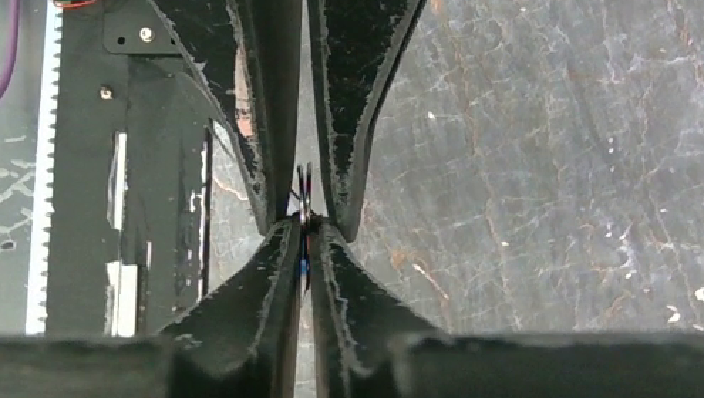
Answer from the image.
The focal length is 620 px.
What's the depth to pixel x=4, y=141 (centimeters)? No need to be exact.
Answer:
44
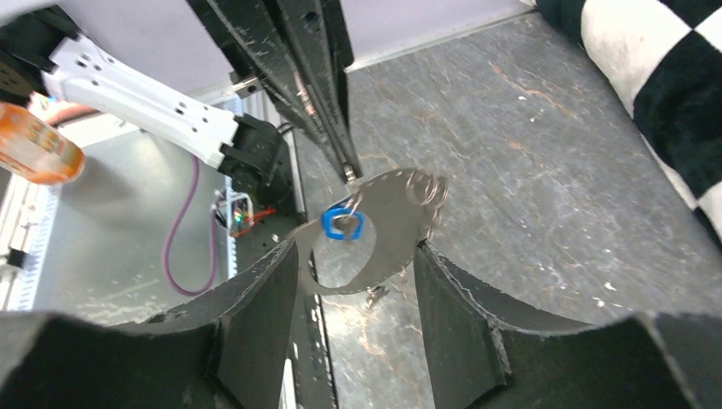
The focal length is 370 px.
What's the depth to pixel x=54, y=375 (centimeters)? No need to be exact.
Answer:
3
